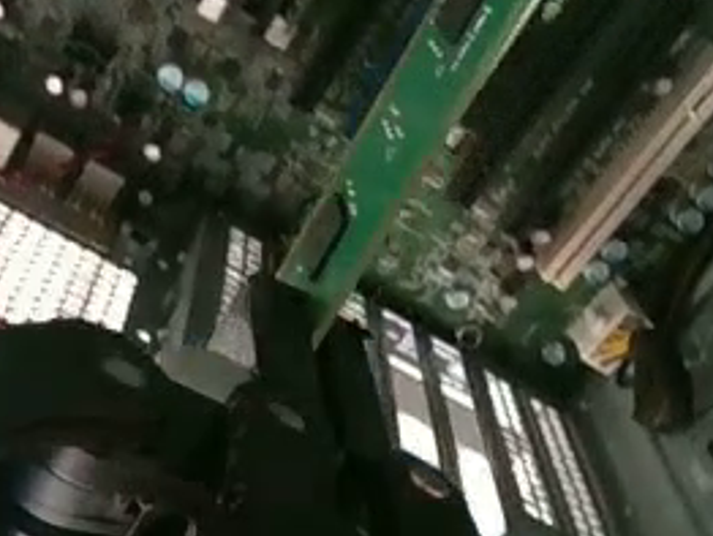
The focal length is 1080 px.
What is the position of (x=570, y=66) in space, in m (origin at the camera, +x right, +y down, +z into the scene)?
(0.065, -0.061, 0.353)

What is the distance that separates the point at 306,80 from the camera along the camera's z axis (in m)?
0.345

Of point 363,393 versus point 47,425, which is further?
point 363,393

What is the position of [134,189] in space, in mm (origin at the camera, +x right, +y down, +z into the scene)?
(-74, -26, 358)

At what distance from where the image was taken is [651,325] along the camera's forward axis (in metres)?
0.369

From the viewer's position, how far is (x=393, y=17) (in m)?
0.347

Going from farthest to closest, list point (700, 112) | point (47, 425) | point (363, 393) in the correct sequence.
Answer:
point (700, 112) > point (363, 393) > point (47, 425)

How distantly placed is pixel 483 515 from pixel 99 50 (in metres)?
0.186

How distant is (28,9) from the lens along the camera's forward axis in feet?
1.112

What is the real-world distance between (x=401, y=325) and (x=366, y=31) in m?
0.099

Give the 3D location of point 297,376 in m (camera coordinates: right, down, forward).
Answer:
(-0.007, 0.014, 0.135)

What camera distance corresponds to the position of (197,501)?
0.114 metres

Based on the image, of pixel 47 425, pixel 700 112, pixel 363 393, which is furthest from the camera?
pixel 700 112

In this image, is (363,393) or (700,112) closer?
(363,393)

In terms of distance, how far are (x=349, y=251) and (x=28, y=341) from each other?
65 millimetres

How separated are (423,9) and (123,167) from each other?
106 mm

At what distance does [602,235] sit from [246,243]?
0.115 m

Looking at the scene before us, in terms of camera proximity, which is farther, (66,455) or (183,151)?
(183,151)

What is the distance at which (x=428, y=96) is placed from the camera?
0.543ft

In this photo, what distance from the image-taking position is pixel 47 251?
1.037 ft

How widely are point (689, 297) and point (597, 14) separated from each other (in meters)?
0.099

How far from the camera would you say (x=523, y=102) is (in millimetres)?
356

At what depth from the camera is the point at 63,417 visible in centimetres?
10.1
